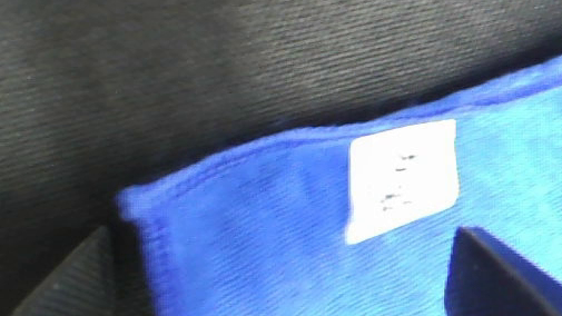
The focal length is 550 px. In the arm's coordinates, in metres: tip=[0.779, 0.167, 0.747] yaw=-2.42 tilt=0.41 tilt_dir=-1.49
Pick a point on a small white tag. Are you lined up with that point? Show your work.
Small white tag: pixel (403, 180)
Going straight down, the gripper lands at: (268, 251)
Error right in the image ≈ 0.036 m
Error up in the image ≈ 0.016 m
Image right, in the arm's axes = (cos(yaw), sin(yaw)) = (cos(-2.42), sin(-2.42)) = (-0.751, -0.661)
Image up, in the arm's axes = (-sin(yaw), cos(yaw)) = (0.661, -0.751)
Move = error right * image right + error up * image up = 0.036 * (-0.751, -0.661) + 0.016 * (0.661, -0.751) = (-0.016, -0.036) m
Target = tip + move = (0.779, 0.167) + (-0.016, -0.036) = (0.763, 0.131) m
Distance to move = sqrt((-0.016)^2 + (-0.036)^2) = 0.039 m
Lined up (within 0.02 m)? 0.039 >= 0.02, so no
